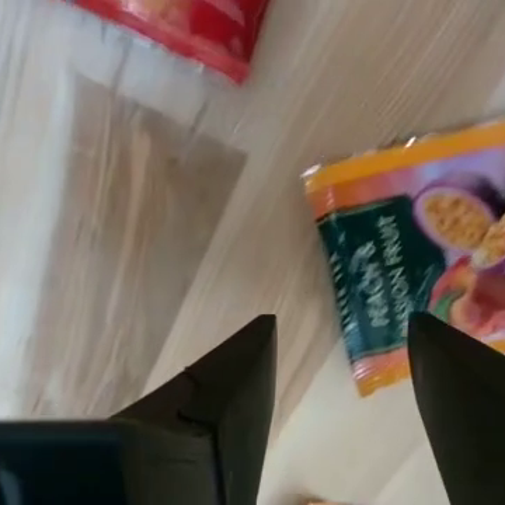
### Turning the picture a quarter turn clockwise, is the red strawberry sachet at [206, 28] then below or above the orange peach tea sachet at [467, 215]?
above

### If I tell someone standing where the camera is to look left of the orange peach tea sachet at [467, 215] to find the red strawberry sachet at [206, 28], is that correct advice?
yes

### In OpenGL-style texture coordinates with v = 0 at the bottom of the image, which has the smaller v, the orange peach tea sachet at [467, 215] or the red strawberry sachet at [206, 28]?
the orange peach tea sachet

